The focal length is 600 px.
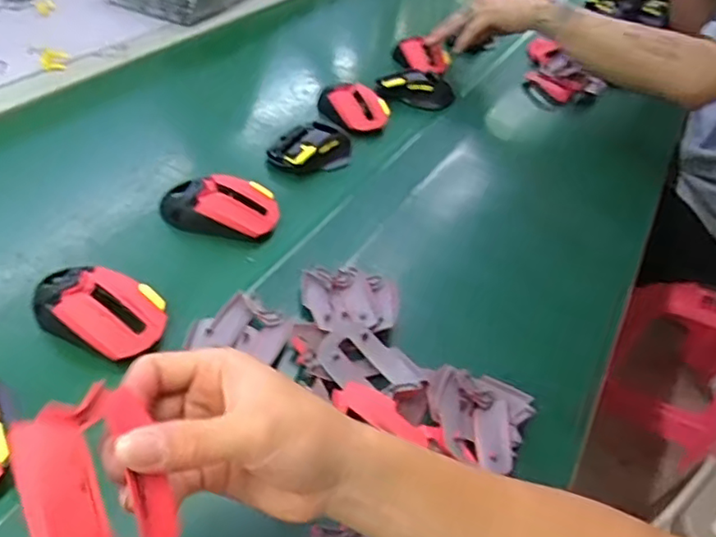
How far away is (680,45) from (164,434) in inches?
31.55

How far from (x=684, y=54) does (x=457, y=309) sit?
0.477m

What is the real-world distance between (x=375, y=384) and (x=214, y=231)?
22.2 cm

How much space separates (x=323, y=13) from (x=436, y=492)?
1.214 metres

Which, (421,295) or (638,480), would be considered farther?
(638,480)

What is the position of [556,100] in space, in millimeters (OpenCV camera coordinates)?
(301, -256, 939)

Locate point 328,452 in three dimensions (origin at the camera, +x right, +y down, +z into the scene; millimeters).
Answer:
(-15, 89, 292)

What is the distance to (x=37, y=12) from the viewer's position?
86.4cm

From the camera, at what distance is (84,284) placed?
1.511 ft

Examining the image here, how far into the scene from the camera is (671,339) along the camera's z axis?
1.470 m

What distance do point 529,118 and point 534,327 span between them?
1.407 feet

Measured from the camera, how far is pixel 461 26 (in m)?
0.865

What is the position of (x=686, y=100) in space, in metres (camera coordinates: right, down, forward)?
(0.424, -0.218, 0.810)

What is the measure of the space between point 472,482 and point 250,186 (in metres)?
0.371

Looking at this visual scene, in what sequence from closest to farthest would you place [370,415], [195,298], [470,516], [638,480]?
[470,516] < [370,415] < [195,298] < [638,480]

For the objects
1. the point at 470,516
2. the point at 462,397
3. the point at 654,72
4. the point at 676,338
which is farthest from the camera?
the point at 676,338

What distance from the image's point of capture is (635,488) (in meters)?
1.321

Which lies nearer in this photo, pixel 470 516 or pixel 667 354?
pixel 470 516

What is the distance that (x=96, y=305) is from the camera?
1.486 ft

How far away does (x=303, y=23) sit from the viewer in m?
1.322

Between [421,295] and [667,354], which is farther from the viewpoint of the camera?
[667,354]

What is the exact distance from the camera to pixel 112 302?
46.0 cm

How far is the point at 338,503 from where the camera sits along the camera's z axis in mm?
309
